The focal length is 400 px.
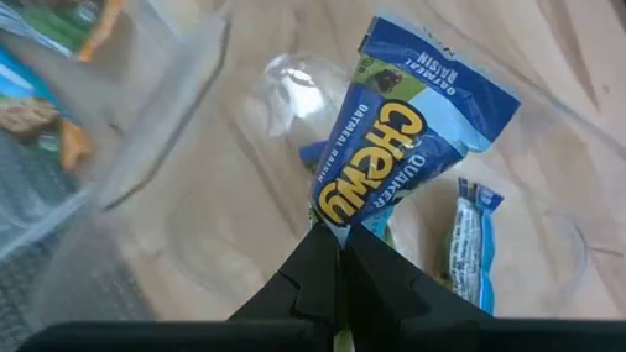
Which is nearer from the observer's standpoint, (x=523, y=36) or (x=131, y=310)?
(x=131, y=310)

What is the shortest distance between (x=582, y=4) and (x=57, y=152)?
1.018ft

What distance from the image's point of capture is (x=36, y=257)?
8.30 inches

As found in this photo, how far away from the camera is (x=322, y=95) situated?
22.9 centimetres

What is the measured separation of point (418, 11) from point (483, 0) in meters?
0.04

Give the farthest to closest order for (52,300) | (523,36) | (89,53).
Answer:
(523,36)
(52,300)
(89,53)

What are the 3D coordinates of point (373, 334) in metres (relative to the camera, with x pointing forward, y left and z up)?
(0.072, -0.011, -0.028)

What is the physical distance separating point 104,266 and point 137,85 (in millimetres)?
101

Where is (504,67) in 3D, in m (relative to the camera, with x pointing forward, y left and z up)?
(0.242, -0.114, 0.065)

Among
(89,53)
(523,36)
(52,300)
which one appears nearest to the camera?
(89,53)

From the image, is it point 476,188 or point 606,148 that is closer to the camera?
point 476,188

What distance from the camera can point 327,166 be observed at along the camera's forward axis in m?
0.10

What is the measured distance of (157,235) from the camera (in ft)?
0.72

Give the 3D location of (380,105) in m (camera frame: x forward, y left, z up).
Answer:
(0.092, -0.015, 0.016)

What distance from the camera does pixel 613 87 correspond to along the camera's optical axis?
25.1cm

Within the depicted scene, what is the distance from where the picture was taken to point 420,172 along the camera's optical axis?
3.59 inches

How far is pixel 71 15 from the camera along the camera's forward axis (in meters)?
0.19

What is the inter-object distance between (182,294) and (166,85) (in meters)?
0.12

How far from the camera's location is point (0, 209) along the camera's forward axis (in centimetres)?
20.7

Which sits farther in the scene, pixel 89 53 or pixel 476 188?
pixel 476 188

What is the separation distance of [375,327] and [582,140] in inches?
9.48

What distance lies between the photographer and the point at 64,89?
8.27 inches
